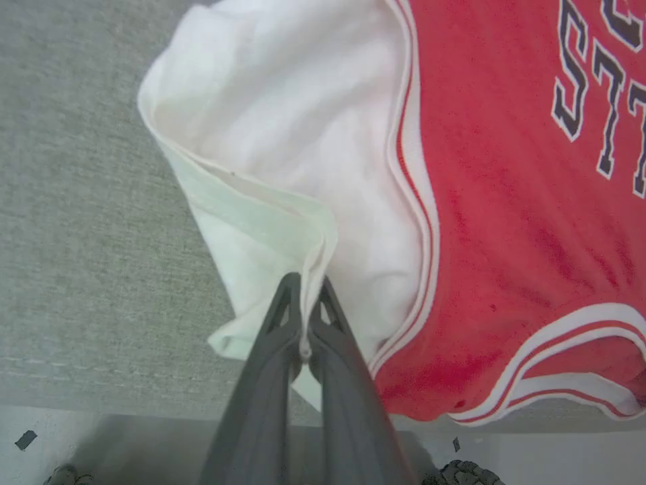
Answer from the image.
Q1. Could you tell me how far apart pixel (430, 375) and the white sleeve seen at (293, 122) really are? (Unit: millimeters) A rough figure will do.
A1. 113

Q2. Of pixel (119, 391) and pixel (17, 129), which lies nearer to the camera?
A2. pixel (17, 129)

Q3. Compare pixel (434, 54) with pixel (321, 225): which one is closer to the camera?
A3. pixel (321, 225)

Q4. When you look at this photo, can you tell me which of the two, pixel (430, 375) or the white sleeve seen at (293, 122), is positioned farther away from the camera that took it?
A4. pixel (430, 375)

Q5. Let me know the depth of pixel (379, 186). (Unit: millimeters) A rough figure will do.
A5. 119

